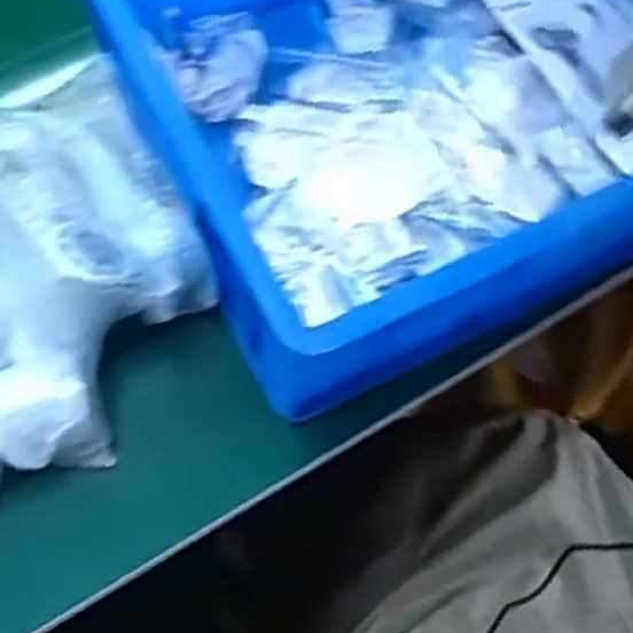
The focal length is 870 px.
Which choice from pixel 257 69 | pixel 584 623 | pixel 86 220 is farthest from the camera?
pixel 584 623

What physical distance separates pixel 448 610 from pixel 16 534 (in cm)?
52.3

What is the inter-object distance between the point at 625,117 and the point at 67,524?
1.377ft

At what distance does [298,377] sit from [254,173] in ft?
0.536

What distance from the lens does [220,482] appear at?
0.606 metres

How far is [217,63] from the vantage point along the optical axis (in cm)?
68.0

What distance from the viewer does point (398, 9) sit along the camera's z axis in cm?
70.0

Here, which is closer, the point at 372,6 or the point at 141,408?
the point at 141,408

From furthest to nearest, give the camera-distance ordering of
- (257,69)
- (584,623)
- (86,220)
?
(584,623)
(257,69)
(86,220)

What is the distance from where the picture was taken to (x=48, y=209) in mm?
539

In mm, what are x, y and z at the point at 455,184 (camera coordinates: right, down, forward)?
(99, -95, 623)

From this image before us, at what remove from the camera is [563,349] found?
1.327m

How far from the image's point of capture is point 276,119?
64.4cm

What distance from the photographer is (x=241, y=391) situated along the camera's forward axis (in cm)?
61.1

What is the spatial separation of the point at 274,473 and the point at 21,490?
171 mm

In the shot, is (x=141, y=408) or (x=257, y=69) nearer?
(x=141, y=408)

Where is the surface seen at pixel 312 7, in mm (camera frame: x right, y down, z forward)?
(-4, -257, 710)

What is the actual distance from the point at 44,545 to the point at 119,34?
330mm

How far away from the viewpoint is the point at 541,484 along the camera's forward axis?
1003 mm

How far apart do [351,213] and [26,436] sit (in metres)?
0.264

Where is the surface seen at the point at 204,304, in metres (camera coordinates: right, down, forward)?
(-0.078, -0.009, 0.600)

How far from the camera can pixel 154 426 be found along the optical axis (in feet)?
1.951
